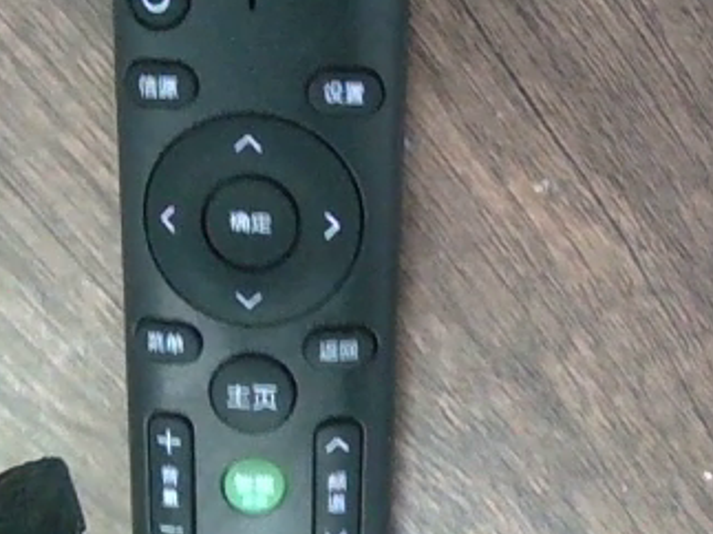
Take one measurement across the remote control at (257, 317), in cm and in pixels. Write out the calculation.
Real size ≈ 3.8 cm
Endpoints: (126, 317), (394, 317)
Apparent size = 394 - 126 = 268 px
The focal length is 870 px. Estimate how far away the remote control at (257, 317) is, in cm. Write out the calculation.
Distance from the camera = focal length × real size / apparent size = 870 × 3.8 / 268 = 12.3 cm
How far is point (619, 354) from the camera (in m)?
0.140
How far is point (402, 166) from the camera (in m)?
0.133
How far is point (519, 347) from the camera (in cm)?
13.9
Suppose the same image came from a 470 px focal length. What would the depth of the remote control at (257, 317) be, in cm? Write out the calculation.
Distance from the camera = focal length × real size / apparent size = 470 × 3.8 / 268 = 6.7 cm
